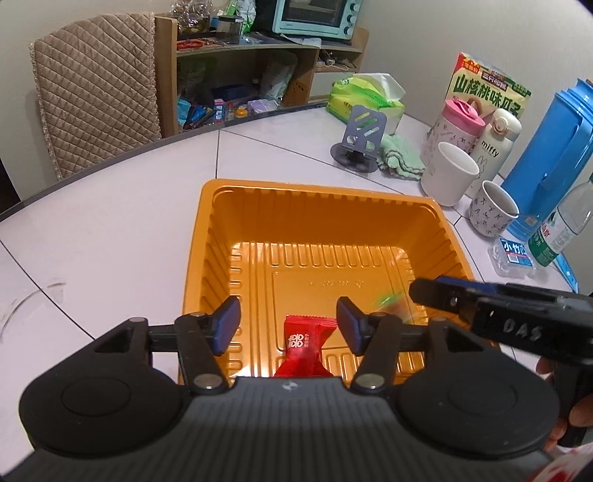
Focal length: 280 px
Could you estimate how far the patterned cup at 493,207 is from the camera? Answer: Close to 13.8 inches.
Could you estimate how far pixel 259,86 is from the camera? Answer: Close to 46.5 inches.
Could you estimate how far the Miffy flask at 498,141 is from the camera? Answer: Close to 14.5 inches.
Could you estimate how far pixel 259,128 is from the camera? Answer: Close to 18.9 inches.
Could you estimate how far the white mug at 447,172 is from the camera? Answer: Close to 14.8 inches.
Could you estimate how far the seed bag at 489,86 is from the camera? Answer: Close to 16.5 inches.
